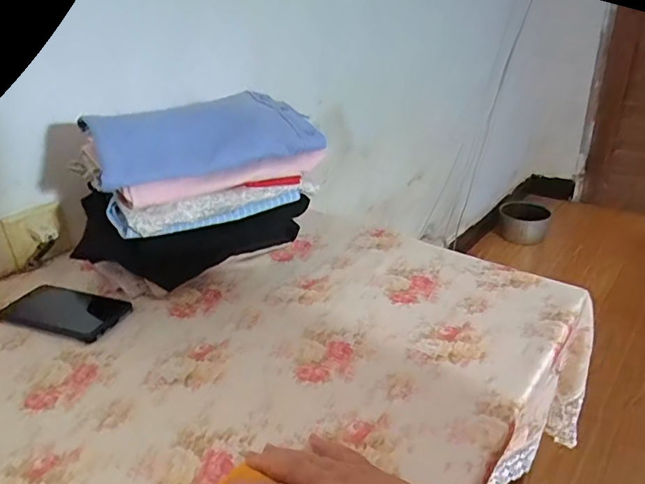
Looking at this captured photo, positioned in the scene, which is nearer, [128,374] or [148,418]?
[148,418]

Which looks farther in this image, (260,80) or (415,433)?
(260,80)

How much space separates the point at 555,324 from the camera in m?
0.60

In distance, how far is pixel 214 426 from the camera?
46.9 centimetres

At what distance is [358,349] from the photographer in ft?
1.86

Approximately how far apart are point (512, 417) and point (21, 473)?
1.466 ft

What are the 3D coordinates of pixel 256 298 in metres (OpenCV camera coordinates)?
(-0.089, 0.076, 0.670)

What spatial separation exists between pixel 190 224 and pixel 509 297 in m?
0.43

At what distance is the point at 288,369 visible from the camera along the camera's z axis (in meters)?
0.54

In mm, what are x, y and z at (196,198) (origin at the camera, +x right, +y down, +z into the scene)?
(-160, -55, 627)

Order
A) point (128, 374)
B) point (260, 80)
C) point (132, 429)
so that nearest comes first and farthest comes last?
1. point (132, 429)
2. point (128, 374)
3. point (260, 80)

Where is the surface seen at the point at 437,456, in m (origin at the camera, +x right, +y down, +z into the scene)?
(0.102, 0.190, 0.436)

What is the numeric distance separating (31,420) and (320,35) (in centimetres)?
84.0

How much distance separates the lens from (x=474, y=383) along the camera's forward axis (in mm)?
513

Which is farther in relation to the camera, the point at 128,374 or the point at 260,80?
the point at 260,80

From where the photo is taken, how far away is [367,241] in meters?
0.83

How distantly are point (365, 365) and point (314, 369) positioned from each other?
5.6cm

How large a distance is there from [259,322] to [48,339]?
0.26m

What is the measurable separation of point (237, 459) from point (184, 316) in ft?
0.82

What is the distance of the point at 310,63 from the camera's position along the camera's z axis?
1.19 metres

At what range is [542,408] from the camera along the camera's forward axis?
699mm

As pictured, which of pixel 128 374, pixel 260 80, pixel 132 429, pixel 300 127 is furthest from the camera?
pixel 260 80

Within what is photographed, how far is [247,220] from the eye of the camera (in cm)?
69.6
